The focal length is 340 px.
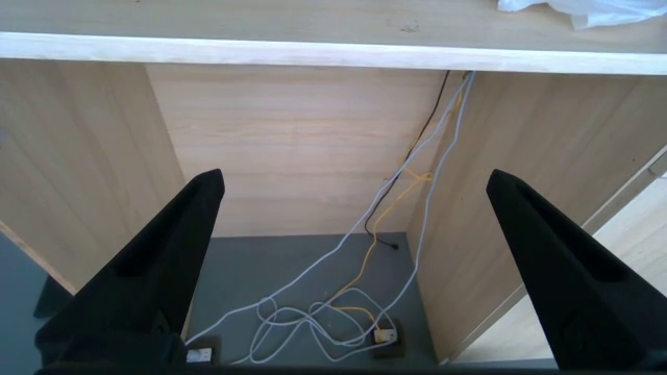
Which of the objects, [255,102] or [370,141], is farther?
[370,141]

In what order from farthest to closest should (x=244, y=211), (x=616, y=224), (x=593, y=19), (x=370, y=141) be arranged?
(x=244, y=211) → (x=370, y=141) → (x=616, y=224) → (x=593, y=19)

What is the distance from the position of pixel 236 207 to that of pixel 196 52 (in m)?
0.988

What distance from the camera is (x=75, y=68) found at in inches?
21.48

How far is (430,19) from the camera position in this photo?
0.926 ft

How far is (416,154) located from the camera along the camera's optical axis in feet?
3.373

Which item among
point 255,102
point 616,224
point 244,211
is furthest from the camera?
point 244,211

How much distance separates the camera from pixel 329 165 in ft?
3.466

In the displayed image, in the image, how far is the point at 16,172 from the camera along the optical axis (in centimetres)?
42.3

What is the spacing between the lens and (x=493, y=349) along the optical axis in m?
0.901

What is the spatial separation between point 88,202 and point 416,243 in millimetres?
975

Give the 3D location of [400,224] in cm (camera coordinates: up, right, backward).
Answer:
(-10.6, 25.8, -130.1)

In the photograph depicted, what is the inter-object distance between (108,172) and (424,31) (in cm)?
60.4

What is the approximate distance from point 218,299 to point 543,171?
0.999 metres

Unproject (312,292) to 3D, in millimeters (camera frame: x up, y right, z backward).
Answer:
(-325, -66, -1178)

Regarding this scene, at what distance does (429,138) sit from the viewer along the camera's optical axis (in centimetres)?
97.0

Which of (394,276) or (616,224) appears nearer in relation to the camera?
(616,224)

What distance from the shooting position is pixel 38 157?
45.7 cm

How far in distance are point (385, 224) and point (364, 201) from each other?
15.7 centimetres

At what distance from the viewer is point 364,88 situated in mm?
868

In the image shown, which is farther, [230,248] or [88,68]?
[230,248]

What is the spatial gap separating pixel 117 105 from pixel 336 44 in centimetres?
60.6

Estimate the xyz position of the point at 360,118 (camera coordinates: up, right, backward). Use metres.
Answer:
(0.211, 0.076, -0.935)
